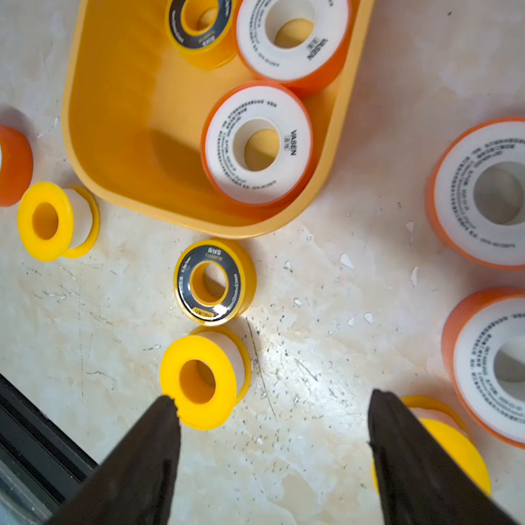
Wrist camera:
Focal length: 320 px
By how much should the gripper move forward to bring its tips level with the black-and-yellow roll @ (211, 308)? Still 108 mm.
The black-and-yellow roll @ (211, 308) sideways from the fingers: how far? Maybe 45 mm left.
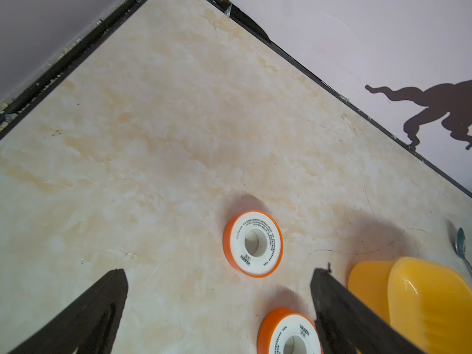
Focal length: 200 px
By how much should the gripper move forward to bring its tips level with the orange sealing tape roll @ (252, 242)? Still 130 mm.
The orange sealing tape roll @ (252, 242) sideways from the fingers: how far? Maybe 50 mm right.
